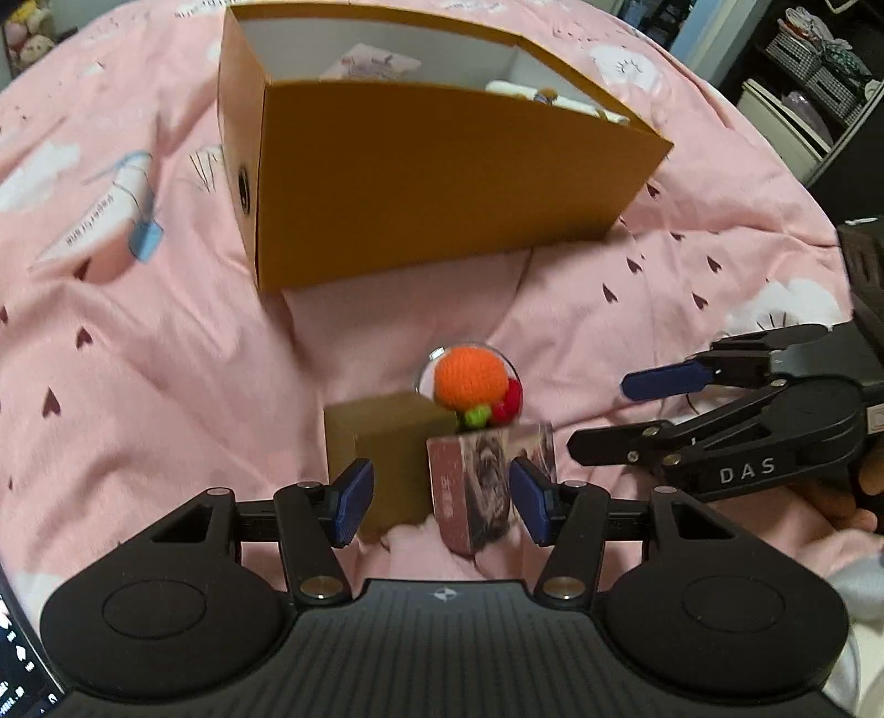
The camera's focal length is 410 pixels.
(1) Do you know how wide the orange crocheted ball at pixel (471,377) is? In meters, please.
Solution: From the image, the width of the orange crocheted ball at pixel (471,377) is estimated at 0.042 meters.
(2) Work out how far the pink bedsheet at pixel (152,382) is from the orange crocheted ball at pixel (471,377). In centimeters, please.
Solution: In the real scene, the pink bedsheet at pixel (152,382) and the orange crocheted ball at pixel (471,377) are separated by 16.6 centimeters, point to point.
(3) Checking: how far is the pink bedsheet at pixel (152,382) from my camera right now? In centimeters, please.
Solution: The camera is separated from the pink bedsheet at pixel (152,382) by 16.0 centimeters.
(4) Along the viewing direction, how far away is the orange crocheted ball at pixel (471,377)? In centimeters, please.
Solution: The estimated depth of the orange crocheted ball at pixel (471,377) from the camera is 22.3 centimeters.
